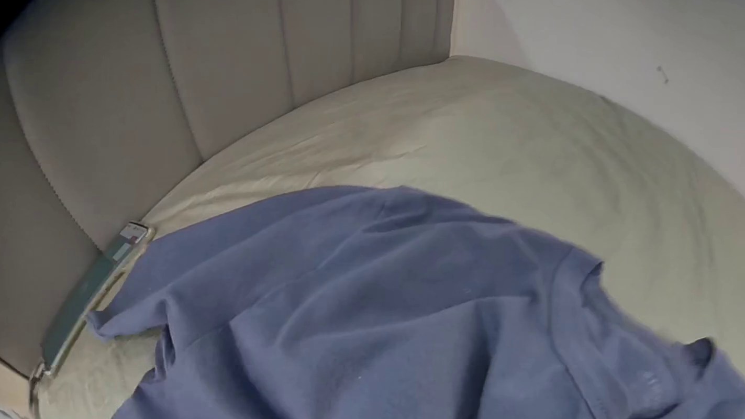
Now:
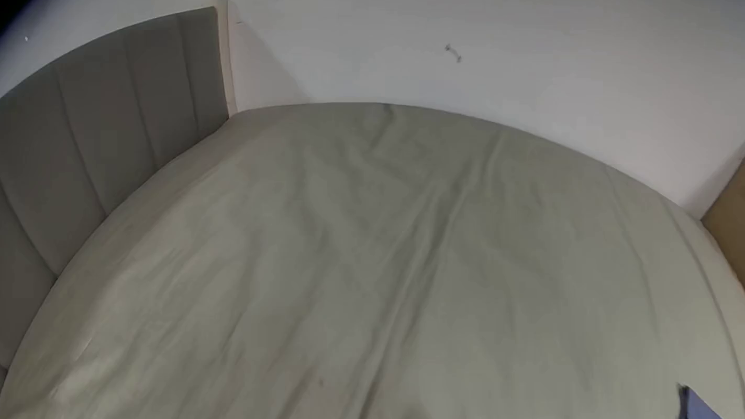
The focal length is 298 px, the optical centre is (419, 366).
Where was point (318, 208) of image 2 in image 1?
[621, 159]
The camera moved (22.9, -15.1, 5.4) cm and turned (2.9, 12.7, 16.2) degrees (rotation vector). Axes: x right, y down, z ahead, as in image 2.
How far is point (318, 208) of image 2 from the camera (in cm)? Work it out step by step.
In image 1: (621, 159)
Lens distortion: too large to triangulate
Depth ≈ 28.5 cm
